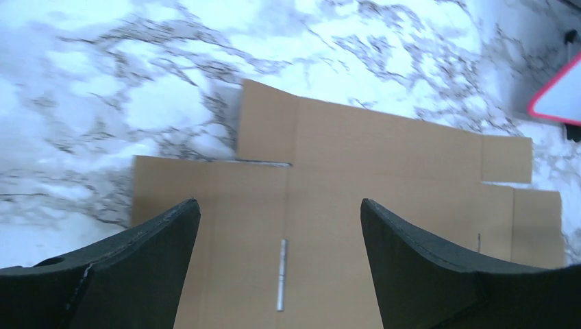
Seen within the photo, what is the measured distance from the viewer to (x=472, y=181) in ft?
1.154

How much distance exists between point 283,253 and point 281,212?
0.035 m

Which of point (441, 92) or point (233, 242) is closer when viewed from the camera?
point (233, 242)

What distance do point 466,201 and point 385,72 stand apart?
0.594ft

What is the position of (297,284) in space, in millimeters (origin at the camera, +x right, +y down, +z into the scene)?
(4, 99, 252)

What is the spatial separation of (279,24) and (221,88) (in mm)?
76

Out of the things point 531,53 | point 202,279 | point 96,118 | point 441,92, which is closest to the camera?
point 96,118

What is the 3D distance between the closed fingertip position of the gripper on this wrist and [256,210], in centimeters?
9.2

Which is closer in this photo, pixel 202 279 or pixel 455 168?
pixel 202 279

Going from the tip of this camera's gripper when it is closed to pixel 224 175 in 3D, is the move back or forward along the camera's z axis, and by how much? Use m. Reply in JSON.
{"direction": "forward", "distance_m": 0.078}

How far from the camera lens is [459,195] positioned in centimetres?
34.1

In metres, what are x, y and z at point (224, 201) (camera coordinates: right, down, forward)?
(-0.053, 0.025, 0.226)

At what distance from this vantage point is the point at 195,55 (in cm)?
21.9

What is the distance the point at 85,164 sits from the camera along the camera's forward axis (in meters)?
0.189

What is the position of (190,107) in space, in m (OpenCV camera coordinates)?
(-0.075, -0.044, 0.217)

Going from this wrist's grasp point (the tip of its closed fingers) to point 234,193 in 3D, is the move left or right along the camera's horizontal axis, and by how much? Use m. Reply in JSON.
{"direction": "left", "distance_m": 0.038}

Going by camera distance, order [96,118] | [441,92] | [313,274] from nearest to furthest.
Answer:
1. [96,118]
2. [313,274]
3. [441,92]

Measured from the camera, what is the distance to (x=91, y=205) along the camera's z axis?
0.190 m

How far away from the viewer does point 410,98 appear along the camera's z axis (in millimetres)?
310

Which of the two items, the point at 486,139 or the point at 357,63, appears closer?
the point at 357,63

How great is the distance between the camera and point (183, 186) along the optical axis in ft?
0.702

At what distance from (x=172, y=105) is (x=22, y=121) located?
3.39 inches

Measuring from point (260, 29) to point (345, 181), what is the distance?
149 mm

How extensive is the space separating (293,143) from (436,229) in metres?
0.194

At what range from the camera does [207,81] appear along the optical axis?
22.3cm

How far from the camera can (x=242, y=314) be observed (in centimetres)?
23.1

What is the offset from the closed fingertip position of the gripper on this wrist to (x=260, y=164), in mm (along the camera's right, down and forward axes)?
(-19, -22, 91)
